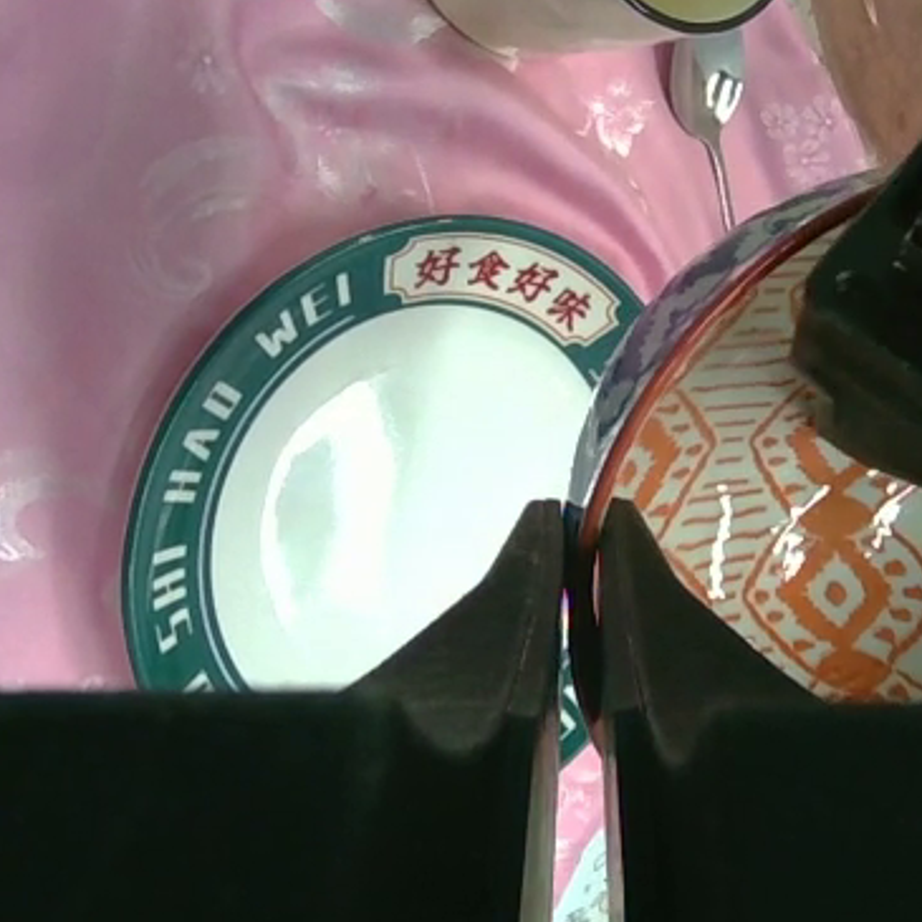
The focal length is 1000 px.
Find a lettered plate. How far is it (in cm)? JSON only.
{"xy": [354, 448], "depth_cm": 30.0}
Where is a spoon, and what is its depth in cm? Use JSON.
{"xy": [708, 64], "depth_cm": 35.2}
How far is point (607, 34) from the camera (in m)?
0.265
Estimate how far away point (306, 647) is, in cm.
29.9
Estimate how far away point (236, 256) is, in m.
0.266
